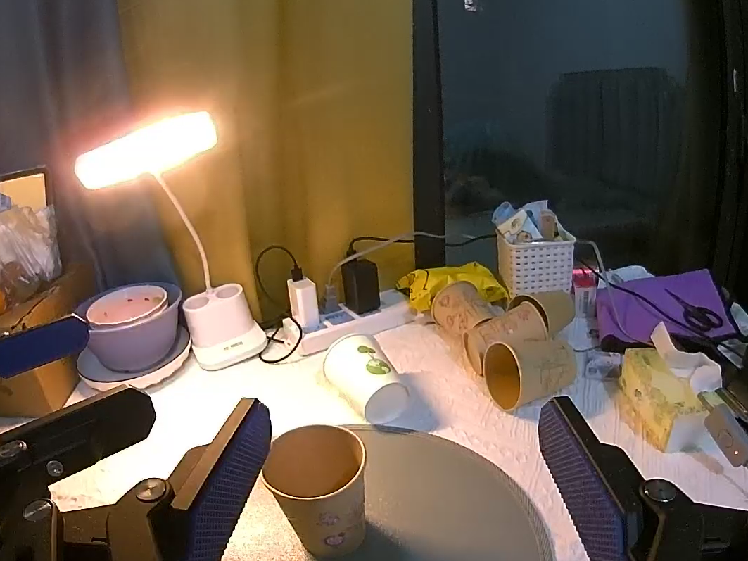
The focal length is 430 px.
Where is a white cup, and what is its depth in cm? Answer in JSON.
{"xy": [357, 366], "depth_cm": 41.1}
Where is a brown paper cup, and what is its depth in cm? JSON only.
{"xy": [314, 468], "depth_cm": 29.1}
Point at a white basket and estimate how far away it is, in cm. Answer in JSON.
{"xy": [537, 265], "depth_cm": 56.0}
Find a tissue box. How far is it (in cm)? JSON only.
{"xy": [658, 401], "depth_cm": 33.9}
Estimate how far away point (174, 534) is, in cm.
6.5
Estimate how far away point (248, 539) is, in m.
0.273
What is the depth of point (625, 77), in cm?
80.2
